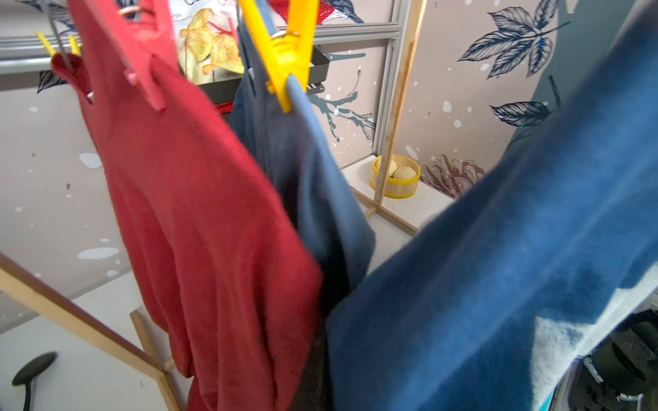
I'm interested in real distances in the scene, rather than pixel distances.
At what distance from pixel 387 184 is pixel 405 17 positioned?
1.623ft

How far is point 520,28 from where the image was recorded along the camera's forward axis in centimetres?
55.1

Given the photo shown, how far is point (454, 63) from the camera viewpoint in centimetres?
68.2

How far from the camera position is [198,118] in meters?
0.086

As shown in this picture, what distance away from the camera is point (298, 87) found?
8.9cm

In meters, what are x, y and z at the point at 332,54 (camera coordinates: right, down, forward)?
(0.015, -0.409, 0.692)

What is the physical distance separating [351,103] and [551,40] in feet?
1.725

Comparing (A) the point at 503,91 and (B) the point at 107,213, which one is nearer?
(B) the point at 107,213

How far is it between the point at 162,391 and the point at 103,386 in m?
0.109

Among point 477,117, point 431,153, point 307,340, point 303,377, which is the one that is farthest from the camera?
point 431,153

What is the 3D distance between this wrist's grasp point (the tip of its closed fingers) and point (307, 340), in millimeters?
13

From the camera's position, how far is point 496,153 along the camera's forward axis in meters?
0.689

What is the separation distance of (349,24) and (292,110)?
73.2 centimetres

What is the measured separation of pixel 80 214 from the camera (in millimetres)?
468

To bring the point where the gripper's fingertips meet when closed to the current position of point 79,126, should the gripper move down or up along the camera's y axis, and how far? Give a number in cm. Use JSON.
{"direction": "up", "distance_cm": 17.5}

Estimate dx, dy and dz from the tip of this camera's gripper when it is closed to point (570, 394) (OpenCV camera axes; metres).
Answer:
(0.407, 0.253, 0.291)

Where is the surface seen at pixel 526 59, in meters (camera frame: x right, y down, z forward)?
(0.486, -0.324, 0.563)

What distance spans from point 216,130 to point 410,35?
1.565 ft

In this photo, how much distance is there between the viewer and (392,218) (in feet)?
2.216

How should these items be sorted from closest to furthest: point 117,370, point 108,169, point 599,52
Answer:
point 108,169, point 117,370, point 599,52

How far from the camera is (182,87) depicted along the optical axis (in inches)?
3.48

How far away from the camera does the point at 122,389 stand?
14.81 inches

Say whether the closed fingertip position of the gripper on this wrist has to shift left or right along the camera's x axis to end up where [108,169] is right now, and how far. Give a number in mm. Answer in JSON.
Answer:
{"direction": "left", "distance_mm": 168}

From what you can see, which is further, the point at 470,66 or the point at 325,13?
the point at 470,66

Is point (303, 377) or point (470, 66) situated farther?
point (470, 66)

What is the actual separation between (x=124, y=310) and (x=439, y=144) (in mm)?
960

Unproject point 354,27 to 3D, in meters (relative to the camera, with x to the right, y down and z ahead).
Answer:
(0.075, -0.456, 0.648)
